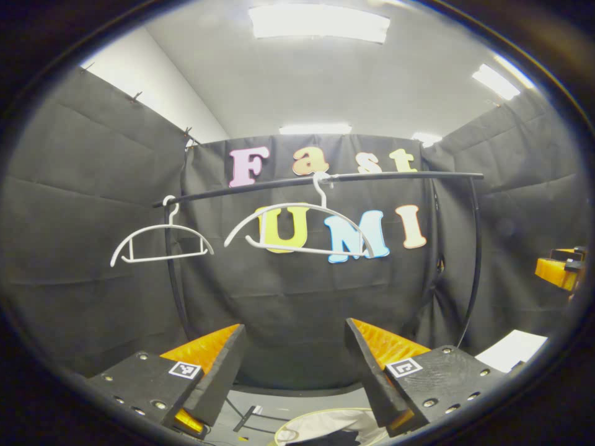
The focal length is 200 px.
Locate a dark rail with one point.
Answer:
[330, 179]

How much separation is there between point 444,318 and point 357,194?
91.7 cm

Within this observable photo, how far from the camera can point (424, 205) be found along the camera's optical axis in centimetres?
97.5

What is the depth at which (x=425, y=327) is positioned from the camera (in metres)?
0.77

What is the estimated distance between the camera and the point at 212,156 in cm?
101.1

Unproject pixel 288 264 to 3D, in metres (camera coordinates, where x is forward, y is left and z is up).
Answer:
(0.893, 0.041, -0.219)

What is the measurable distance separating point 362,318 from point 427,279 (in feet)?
1.40

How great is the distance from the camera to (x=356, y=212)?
95.4 cm

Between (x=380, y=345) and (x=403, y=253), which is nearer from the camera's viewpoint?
(x=380, y=345)

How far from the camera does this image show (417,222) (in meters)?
0.95

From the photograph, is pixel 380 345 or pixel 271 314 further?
pixel 271 314

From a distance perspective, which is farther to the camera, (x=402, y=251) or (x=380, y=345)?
(x=402, y=251)

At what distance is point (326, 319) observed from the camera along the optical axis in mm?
848

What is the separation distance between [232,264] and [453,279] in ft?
3.81

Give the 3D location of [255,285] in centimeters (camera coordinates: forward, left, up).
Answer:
(88.6, 20.1, -33.7)

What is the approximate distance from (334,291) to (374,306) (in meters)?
0.23

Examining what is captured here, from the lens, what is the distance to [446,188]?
3.177 feet

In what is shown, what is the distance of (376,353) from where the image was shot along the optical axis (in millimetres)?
84
